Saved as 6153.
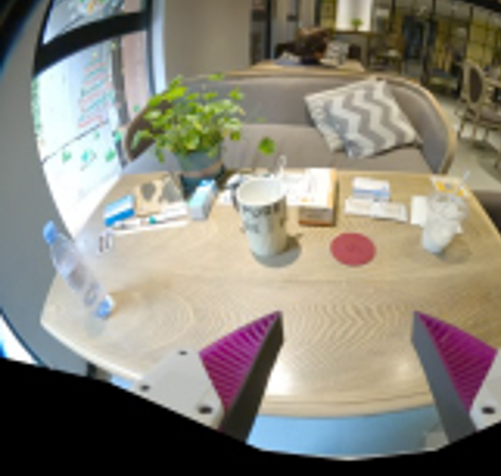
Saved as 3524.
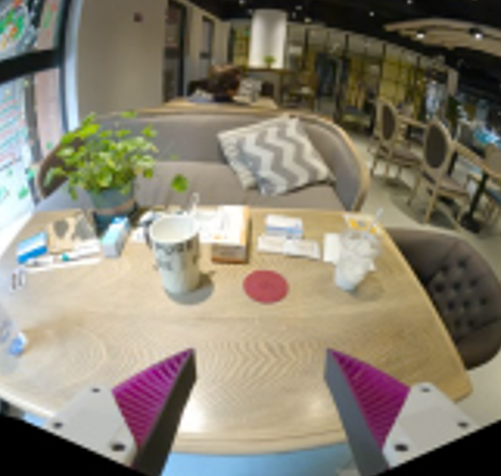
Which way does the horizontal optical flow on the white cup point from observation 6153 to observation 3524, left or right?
left
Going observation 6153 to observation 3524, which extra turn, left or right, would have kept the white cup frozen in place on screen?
left
